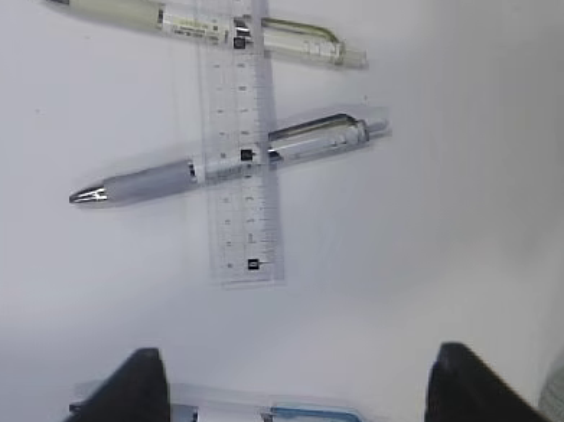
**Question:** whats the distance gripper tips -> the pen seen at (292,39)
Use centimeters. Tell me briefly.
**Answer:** Something like 23.4 centimeters.

